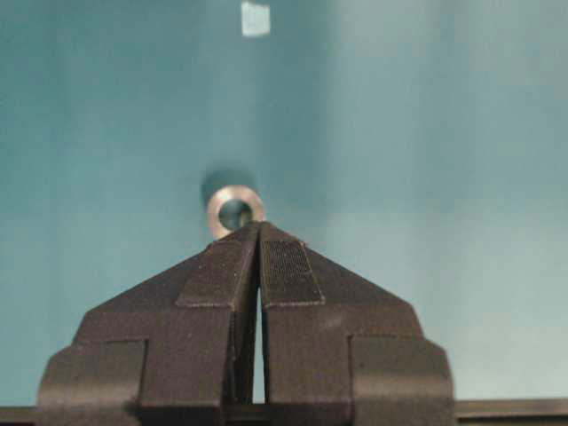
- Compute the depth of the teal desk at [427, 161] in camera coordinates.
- 233 millimetres
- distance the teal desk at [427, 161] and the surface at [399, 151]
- 12 millimetres
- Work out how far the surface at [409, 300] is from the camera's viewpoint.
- 240 millimetres
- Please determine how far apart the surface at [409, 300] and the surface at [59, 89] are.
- 168 millimetres
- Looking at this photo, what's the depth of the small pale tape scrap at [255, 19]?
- 222 millimetres
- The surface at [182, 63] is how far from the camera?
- 224 millimetres
